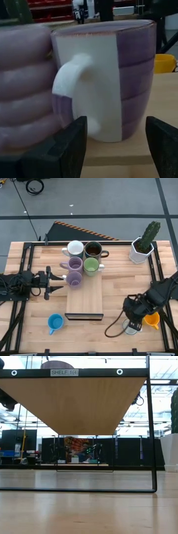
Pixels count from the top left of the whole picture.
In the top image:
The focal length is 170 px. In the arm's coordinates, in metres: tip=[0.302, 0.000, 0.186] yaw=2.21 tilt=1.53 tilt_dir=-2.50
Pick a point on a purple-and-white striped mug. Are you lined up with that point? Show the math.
Purple-and-white striped mug: at (111, 78)
Where the gripper would land if lowered straight down: (123, 177)
Error right in the picture ≈ -0.003 m
Error up in the picture ≈ 0.020 m
Picture right, in the arm's axes = (cos(yaw), sin(yaw)) = (cos(2.21), sin(2.21)) = (-0.597, 0.803)
Picture up, in the arm's axes = (-sin(yaw), cos(yaw)) = (-0.803, -0.597)
Move = error right × picture right + error up × picture up = -0.003 × (-0.597, 0.803) + 0.020 × (-0.803, -0.597) = (-0.014, -0.014) m
Goal = tip + move = (0.302, 0.000) + (-0.014, -0.014) = (0.288, -0.014) m
Length of the move = √((-0.014)² + (-0.014)²) = 0.01980 m
Lined up (within 0.02 m)? 0.01980 < 0.02, so yes
